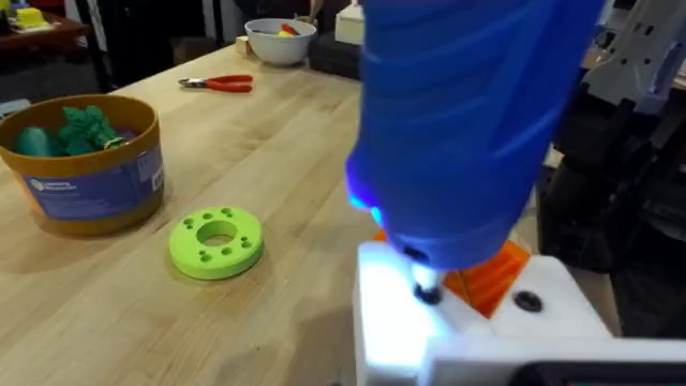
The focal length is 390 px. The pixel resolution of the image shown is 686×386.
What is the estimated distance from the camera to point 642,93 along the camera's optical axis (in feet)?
1.168

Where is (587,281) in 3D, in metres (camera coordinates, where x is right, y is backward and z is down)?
(0.253, -0.398, 0.086)

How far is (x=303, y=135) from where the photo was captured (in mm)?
602

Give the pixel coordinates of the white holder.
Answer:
(461,321)

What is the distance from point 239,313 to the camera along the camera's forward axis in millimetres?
333

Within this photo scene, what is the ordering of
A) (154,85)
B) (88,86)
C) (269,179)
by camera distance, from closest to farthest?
(269,179), (154,85), (88,86)

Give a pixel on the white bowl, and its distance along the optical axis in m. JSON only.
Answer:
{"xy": [281, 43], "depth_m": 0.791}

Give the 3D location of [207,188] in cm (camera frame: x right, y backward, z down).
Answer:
(-16.1, -47.4, -1.1)

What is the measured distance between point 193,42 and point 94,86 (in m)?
0.941

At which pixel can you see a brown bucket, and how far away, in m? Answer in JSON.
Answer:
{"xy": [83, 166], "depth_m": 0.335}

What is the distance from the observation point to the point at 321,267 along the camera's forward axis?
38.3 cm

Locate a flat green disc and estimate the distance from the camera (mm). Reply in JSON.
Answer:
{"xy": [215, 241], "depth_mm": 395}

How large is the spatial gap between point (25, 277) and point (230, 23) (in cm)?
320.1

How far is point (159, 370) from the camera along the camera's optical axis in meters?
0.288

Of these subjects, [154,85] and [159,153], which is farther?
[154,85]

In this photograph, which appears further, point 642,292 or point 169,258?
point 642,292

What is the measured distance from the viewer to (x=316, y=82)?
797 mm

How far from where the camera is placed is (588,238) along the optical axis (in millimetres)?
429

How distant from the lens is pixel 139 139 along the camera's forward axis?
362 mm

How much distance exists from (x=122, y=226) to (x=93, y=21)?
263.3 centimetres

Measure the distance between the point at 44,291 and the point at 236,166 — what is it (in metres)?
0.247
